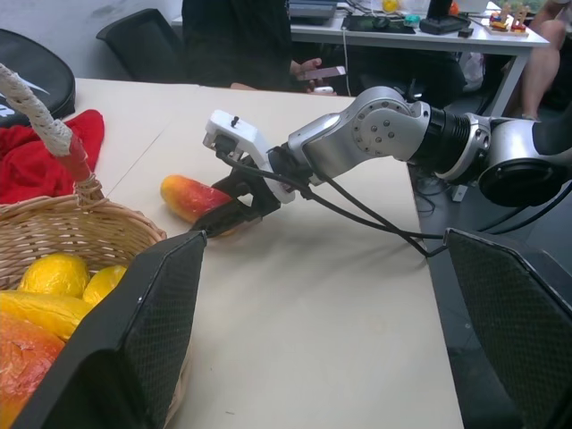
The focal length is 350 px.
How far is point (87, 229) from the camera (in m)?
0.306
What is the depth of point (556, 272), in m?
0.067
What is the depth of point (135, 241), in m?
0.308
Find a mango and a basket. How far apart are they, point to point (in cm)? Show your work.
Mango: pixel (189, 198), depth ≈ 39.7 cm
Basket: pixel (80, 223), depth ≈ 30.2 cm
Gap in the image plane ≈ 7.4 cm
Depth gap = 39.7 - 30.2 = 9.5 cm
Straight-line distance = √(gap in the image plane² + depth gap²) = √(7.4² + 9.5²) = 12.0 cm
